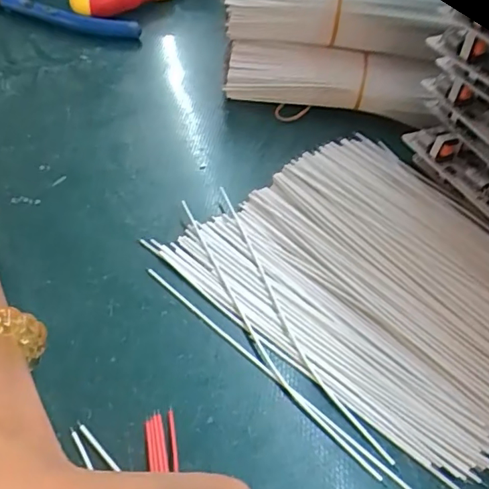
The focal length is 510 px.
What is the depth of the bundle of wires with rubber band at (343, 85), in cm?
28.5
